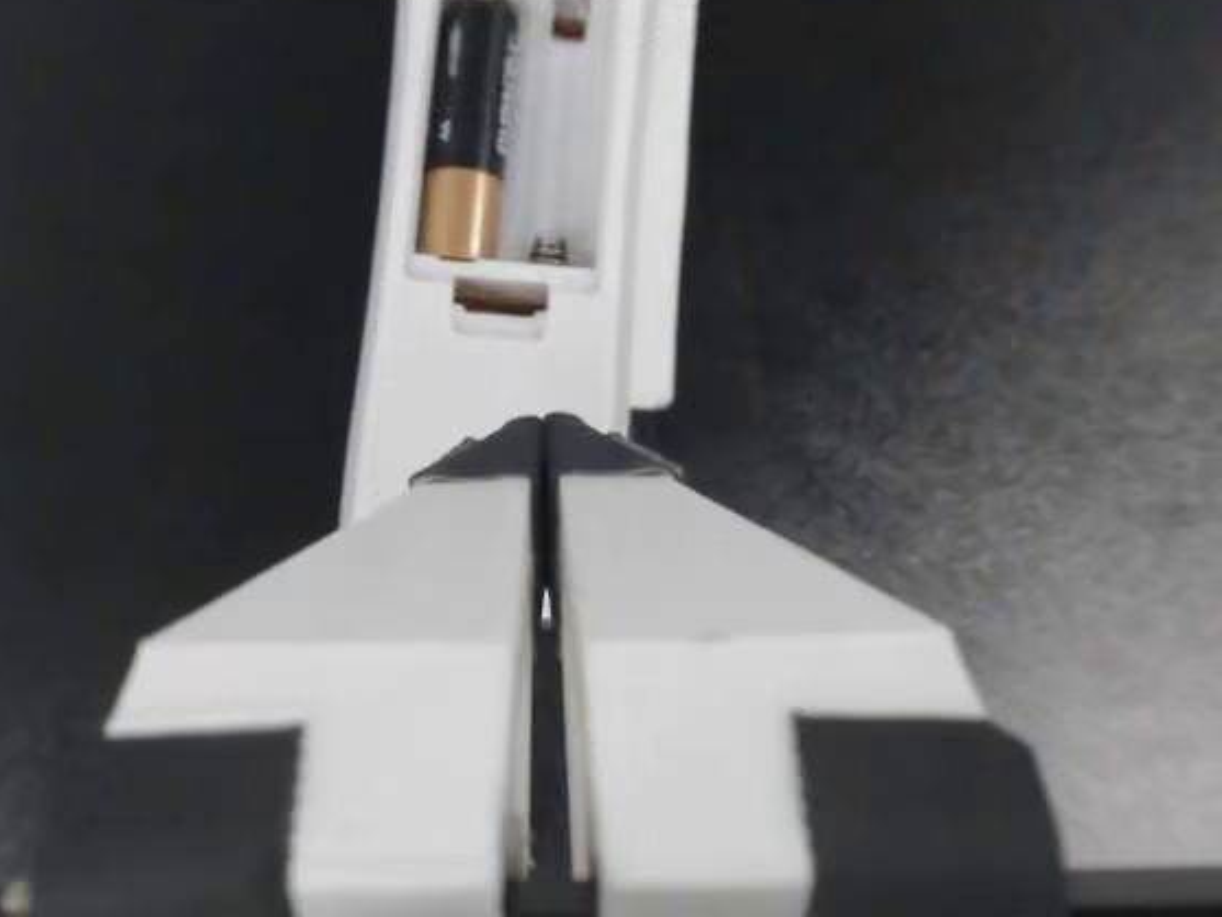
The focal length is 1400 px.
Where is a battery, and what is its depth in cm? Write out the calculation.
Position in the image: (479, 38)
Endpoints: (431, 118), (509, 125)
Apparent size = sqrt((509 - 431)^2 + (125 - 118)^2) = 78 px
Actual size ≈ 1.3 cm
Depth = focal length * actual size / apparent size = 1400 * 1.3 / 78 = 23.3 cm
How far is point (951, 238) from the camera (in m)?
0.25
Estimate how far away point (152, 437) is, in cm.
24.3
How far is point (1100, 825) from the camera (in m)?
0.23
